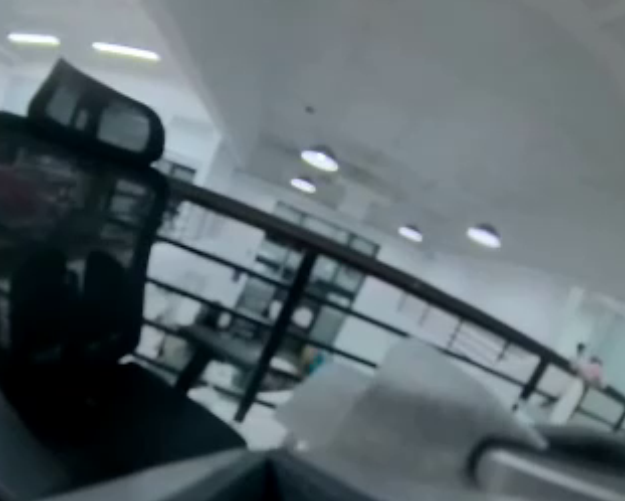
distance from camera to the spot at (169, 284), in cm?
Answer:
111.5 cm
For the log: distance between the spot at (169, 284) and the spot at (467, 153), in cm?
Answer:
468.3 cm
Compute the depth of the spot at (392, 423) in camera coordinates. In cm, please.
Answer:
11.8 cm
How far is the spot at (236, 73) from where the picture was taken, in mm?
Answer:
3319 mm
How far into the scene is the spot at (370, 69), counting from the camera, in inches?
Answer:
139.3 in
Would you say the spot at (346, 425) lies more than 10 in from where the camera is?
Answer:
nope
